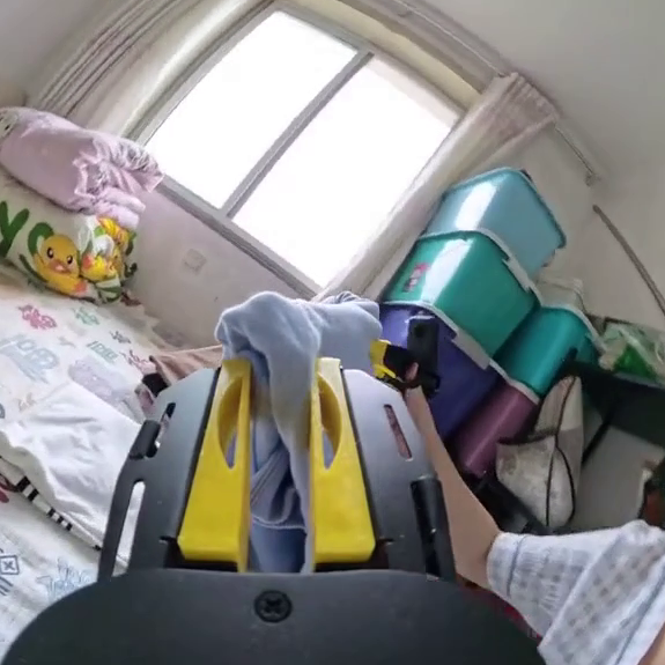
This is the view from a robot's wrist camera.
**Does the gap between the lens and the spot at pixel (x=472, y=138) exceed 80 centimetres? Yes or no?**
Yes.

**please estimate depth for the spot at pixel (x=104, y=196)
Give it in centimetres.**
89.4 centimetres.

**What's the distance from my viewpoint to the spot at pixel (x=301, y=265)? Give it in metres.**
1.711 metres.

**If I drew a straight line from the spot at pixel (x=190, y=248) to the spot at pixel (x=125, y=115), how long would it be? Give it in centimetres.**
81.9 centimetres.

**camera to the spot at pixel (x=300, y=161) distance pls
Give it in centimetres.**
163.3 centimetres.

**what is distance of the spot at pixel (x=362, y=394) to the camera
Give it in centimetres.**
10.3 centimetres.

